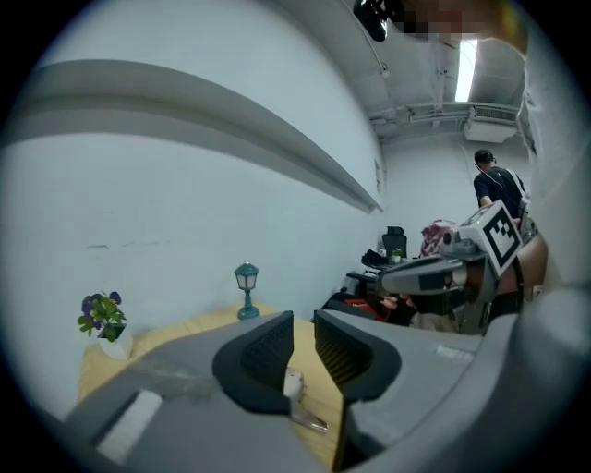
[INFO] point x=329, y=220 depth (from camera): 107 cm
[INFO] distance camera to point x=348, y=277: 153 cm
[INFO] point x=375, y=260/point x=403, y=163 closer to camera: point x=375, y=260
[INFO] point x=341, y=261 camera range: 132 cm
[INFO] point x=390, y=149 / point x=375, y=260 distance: 257 cm
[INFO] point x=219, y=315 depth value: 42 cm
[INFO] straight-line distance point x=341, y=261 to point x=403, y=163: 249 cm
